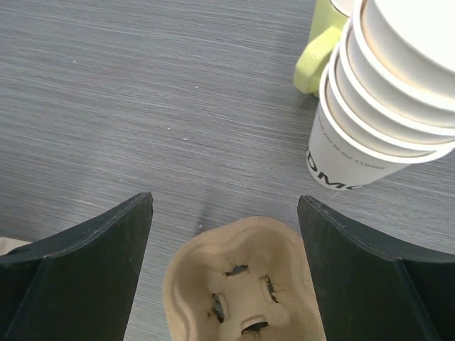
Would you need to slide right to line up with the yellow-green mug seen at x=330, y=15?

yes

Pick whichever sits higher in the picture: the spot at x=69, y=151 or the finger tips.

the spot at x=69, y=151

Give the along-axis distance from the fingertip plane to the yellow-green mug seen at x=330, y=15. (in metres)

around 0.129 metres

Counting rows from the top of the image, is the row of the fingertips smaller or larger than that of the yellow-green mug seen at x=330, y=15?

larger

